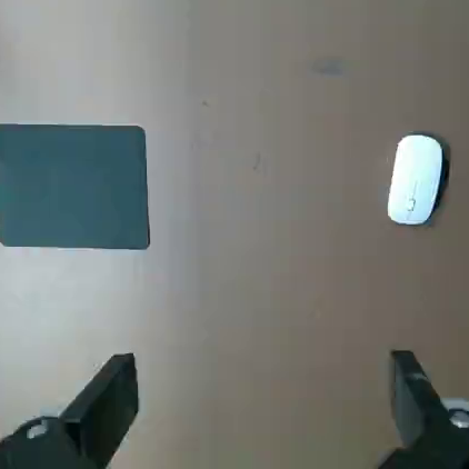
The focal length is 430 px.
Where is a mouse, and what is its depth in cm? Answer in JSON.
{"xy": [416, 178], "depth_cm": 52.7}
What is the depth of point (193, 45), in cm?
53.1
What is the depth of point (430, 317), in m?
0.580
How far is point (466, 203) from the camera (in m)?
0.552
